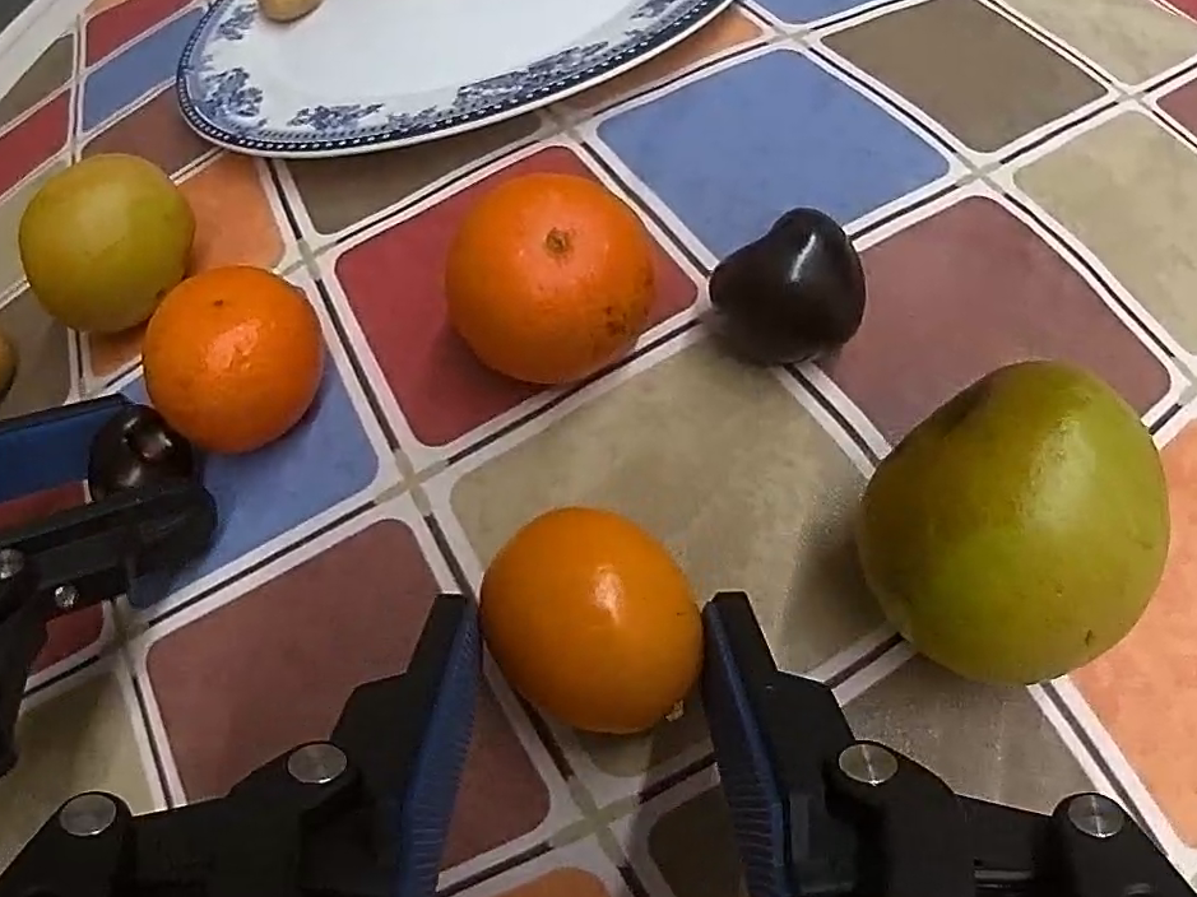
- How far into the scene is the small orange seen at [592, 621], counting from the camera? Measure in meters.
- 0.107 m
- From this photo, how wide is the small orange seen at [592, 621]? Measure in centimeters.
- 3.6 cm
